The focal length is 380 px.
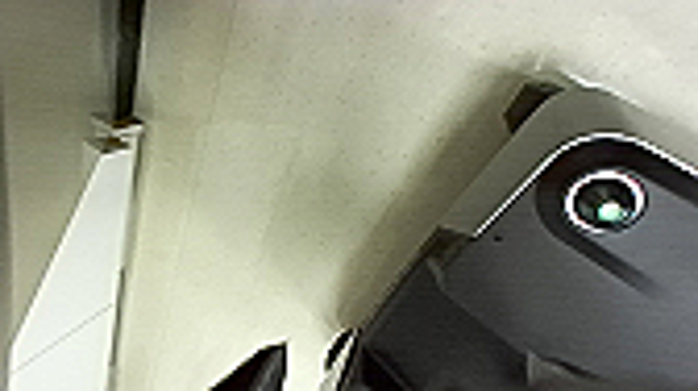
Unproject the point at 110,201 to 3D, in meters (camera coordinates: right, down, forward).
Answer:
(-0.557, 0.015, 0.876)

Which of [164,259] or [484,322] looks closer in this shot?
[484,322]

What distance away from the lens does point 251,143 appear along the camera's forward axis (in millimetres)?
758

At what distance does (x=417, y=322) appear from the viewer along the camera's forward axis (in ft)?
1.61

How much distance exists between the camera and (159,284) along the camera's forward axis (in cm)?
102.2

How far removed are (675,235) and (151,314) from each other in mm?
1184

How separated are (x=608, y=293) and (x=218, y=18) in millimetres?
722

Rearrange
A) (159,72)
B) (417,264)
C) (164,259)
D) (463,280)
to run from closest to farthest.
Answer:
(463,280) → (417,264) → (159,72) → (164,259)

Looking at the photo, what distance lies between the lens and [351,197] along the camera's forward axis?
718 millimetres

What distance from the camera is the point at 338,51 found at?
0.63 m

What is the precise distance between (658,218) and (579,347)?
0.14 m

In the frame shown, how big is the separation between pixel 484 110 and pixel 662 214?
1.046 ft

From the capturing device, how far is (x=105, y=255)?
96.3cm

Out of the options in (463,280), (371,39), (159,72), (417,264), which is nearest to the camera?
(463,280)

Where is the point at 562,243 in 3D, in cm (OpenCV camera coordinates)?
(19.3, 4.3, 33.7)

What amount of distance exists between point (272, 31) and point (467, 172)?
0.42 meters

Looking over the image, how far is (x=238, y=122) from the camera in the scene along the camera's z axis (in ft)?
2.46

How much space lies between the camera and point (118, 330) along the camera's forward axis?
1179 millimetres

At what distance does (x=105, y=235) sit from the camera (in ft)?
3.02

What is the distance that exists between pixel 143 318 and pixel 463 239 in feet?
3.50

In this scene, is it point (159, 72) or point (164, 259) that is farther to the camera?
point (164, 259)

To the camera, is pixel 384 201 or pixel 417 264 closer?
pixel 417 264

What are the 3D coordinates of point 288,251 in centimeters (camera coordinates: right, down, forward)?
(-13.0, 12.3, 82.1)
